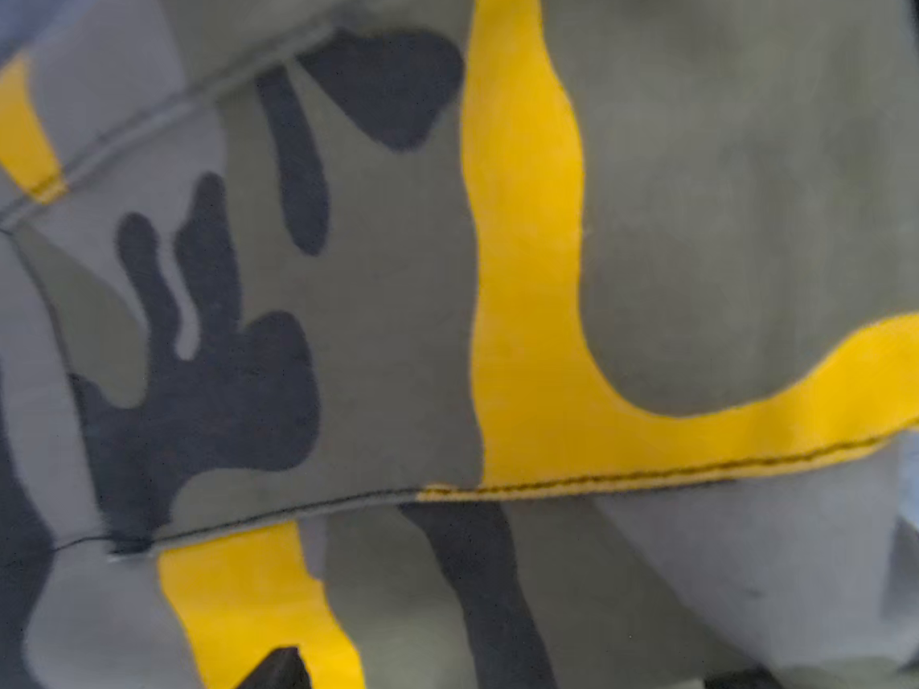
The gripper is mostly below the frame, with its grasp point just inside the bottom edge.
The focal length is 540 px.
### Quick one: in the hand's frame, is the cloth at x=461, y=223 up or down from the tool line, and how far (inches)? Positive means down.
-3

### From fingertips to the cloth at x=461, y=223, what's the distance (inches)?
3

